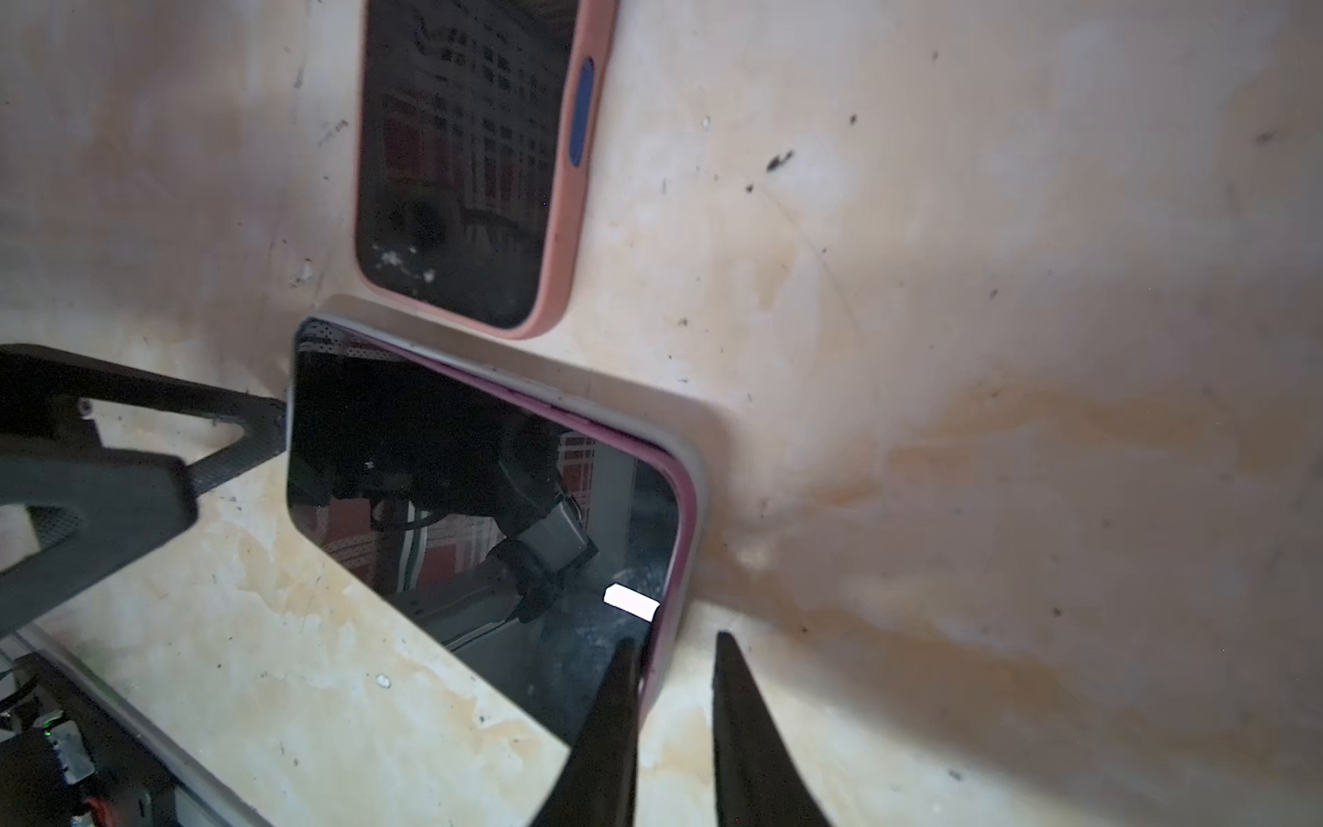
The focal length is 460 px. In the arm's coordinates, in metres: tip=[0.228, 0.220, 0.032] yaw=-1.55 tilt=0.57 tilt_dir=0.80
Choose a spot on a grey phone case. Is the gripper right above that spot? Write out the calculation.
Grey phone case: pixel (688, 473)
Where the gripper would land: (703, 613)
Error right in the image ≈ -0.002 m
Error up in the image ≈ 0.034 m
Image right, in the arm's axes = (cos(yaw), sin(yaw)) = (cos(-1.55), sin(-1.55)) = (0.021, -1.000)
Image up, in the arm's axes = (-sin(yaw), cos(yaw)) = (1.000, 0.021)
Move = error right × image right + error up × image up = -0.002 × (0.021, -1.000) + 0.034 × (1.000, 0.021) = (0.034, 0.003) m
New position = tip + move = (0.228, 0.220) + (0.034, 0.003) = (0.262, 0.223) m
Length of the move = √(0.034² + 0.003²) = 0.034 m
Lined up (within 0.02 m)? 0.034 ≥ 0.02, so no
